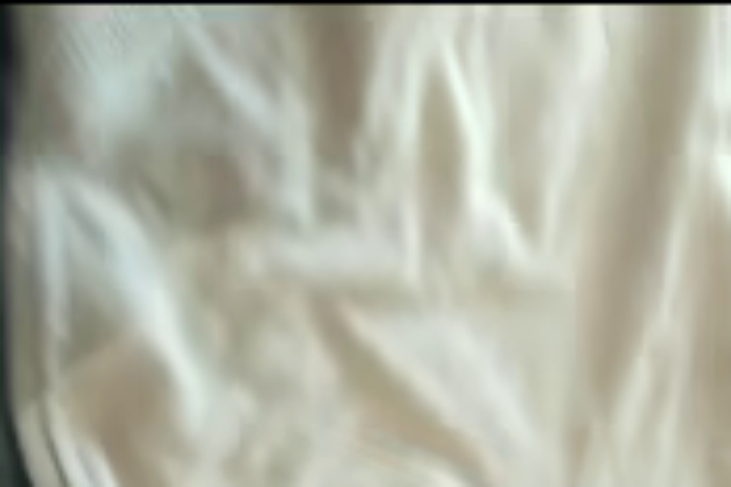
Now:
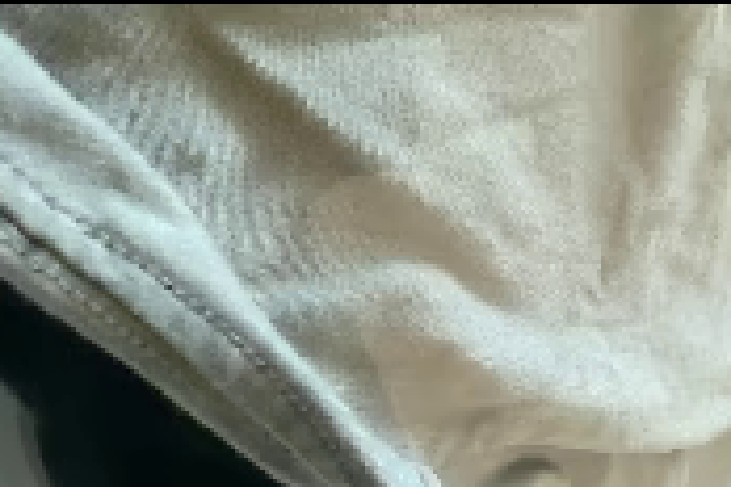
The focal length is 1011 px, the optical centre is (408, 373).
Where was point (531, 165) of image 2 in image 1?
[523, 405]
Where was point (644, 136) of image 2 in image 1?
[608, 391]
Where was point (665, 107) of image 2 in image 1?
[625, 371]
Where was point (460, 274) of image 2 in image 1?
[465, 481]
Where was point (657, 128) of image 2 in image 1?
[618, 385]
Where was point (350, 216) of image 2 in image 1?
[395, 429]
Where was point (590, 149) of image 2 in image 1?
[567, 396]
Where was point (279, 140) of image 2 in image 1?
[357, 372]
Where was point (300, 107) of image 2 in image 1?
[374, 351]
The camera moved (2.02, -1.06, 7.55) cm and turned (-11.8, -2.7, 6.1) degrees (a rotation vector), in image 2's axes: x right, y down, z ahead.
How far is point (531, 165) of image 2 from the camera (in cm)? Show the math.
Match in image 1: (523, 405)
Lens distortion: small
Corrected for the turn = (523, 405) rotated by (11.8, 2.7, -6.1) degrees = (565, 179)
Parallax in x = 565 - 531 = 34 px
Pixels from centre = 565 - 408 = 157 px
Depth = (focal length * move right - pixels from centre * move ahead) / parallax = (1011 * 2.02 - 157 * 7.55) / 34 = (2042.22 - 1185.35) / 34 = 856.87 / 34 = 25.2 cm
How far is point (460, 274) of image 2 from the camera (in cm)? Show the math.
Match in image 1: (465, 481)
Lens distortion: small
Corrected for the turn = (465, 481) rotated by (11.8, 2.7, -6.1) degrees = (513, 263)
Parallax in x = 513 - 460 = 53 px
Pixels from centre = 513 - 408 = 105 px
Depth = (focal length * move right - pixels from centre * move ahead) / parallax = (1011 * 2.02 - 105 * 7.55) / 53 = (2042.22 - 792.75) / 53 = 1249.47 / 53 = 23.6 cm
